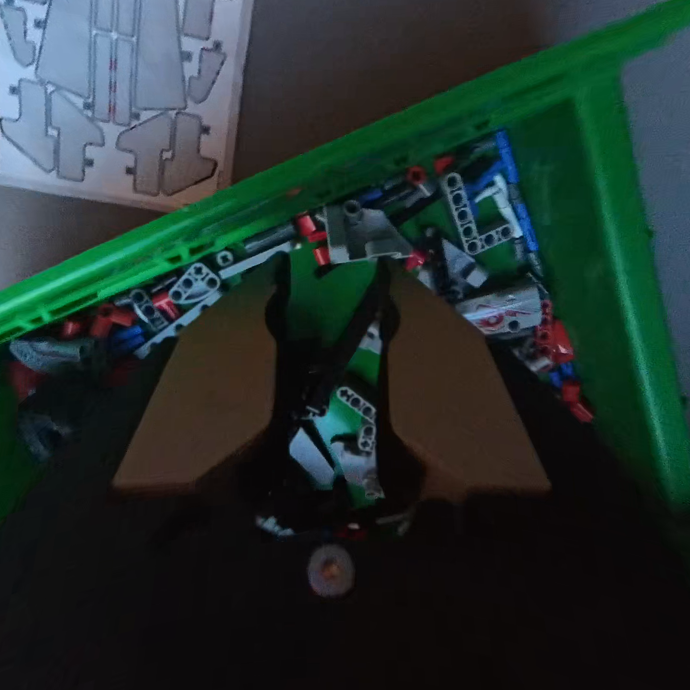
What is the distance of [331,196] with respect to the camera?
0.440 feet

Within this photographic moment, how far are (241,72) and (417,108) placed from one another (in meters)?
0.12

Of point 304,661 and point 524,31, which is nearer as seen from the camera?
point 304,661

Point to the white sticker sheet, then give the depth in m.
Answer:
(109, 38), 0.146 m

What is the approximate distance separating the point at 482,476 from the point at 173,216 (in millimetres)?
80

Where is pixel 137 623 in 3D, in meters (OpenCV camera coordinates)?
(-0.024, 0.031, 0.049)

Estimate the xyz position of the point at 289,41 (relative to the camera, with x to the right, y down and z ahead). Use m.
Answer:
(-0.023, -0.129, 0.150)

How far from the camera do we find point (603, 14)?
0.499 feet

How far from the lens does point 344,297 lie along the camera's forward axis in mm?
190

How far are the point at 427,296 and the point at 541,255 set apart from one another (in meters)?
0.11

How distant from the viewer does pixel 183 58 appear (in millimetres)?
150

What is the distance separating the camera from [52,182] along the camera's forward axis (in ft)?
0.55

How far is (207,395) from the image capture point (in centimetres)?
8.0

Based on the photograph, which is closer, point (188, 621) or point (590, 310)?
point (188, 621)

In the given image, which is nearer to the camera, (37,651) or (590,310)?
(37,651)

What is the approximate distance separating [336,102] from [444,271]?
89mm

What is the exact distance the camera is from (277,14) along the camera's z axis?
0.480 ft

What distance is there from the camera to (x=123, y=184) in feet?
0.56
